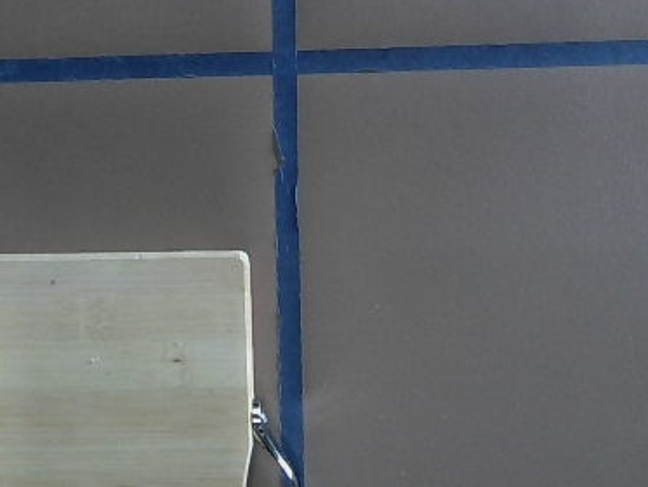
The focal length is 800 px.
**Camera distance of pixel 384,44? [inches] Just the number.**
13.3

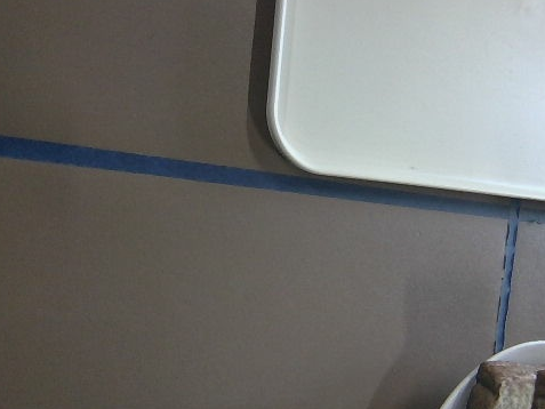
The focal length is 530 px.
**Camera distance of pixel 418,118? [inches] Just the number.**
13.6

